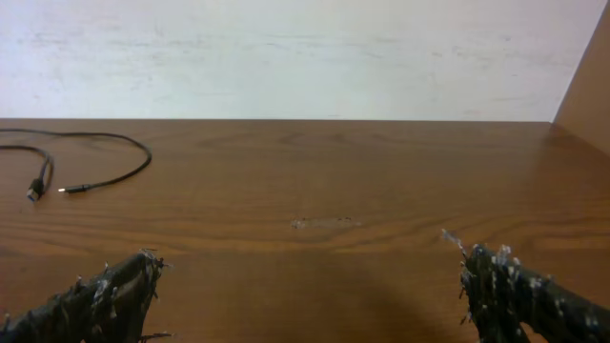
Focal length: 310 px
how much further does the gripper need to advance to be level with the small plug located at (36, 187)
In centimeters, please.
27.0 cm.

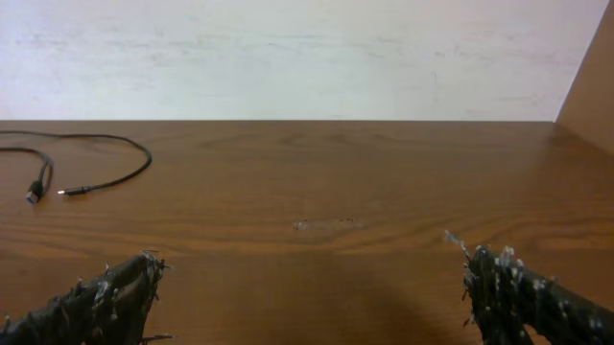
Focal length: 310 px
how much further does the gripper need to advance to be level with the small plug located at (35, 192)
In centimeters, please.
26.3 cm.

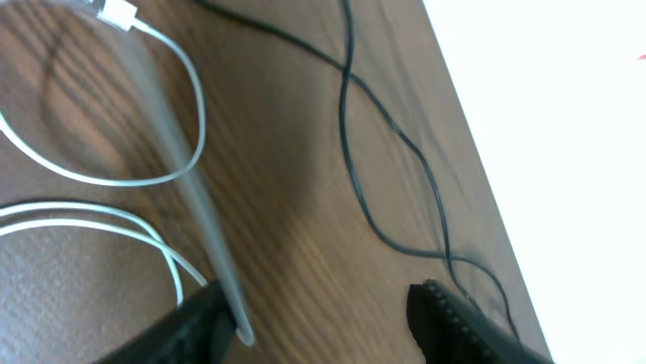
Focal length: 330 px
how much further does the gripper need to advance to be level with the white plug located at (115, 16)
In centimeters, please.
12.4 cm.

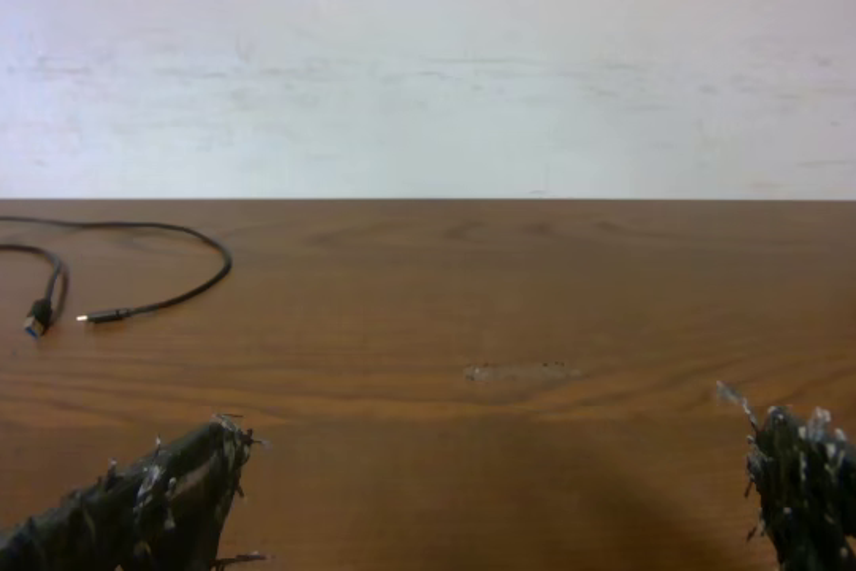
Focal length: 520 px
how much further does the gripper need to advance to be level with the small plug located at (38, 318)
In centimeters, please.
26.2 cm.

